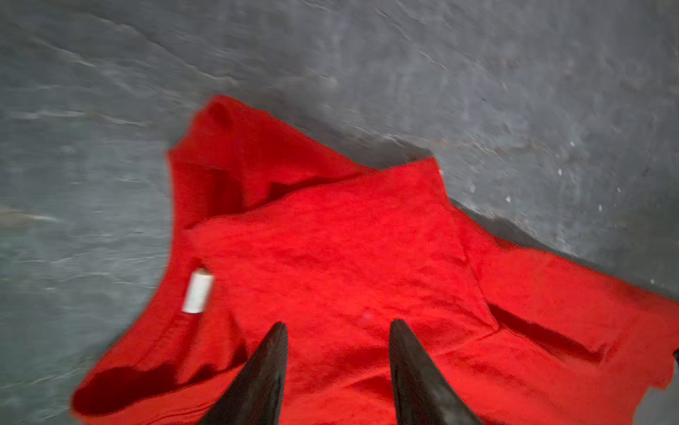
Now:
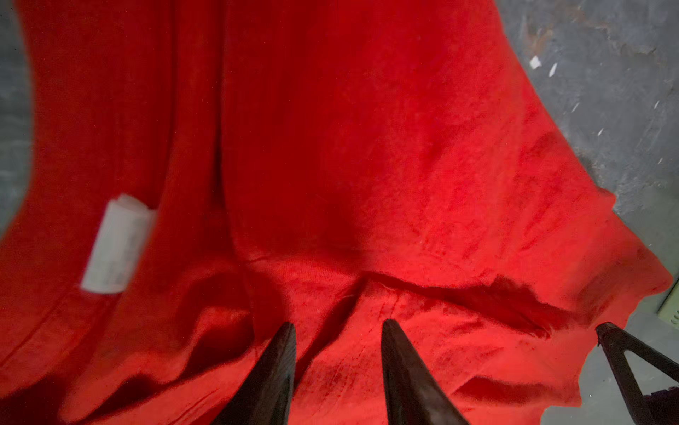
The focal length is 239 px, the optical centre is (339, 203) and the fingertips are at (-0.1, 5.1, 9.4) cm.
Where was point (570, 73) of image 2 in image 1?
[456, 171]
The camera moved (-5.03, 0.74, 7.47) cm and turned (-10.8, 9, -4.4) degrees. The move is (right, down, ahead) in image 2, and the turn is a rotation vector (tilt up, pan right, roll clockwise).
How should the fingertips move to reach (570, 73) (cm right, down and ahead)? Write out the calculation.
Same point in image 1: (456, 171)
Lens distortion: small
With the camera's turn undone = (456, 171) rotated by (10.8, -9, 4.4) degrees = (420, 135)
Parallax in x = 420 − 570 = -150 px
Pixels from centre = 420 − 339 = 81 px
Depth = (focal length × move right − pixels from centre × move ahead) ÷ parallax = (239 × (-5.03) − 81 × 7.47) ÷ (-150) = (-1202.17 − 605.07) ÷ (-150) = -1807.24 ÷ (-150) = 12.0 cm
Right of the camera ≈ 11.7 cm
Down from the camera ≈ -6.1 cm
Offset = (right, down, depth) − fingertips = (11.7, -6.1, 12.0) − (-0.1, 5.1, 9.4) = (11.8, -11.2, 2.6) cm
Would closing now pinch that exact spot? no
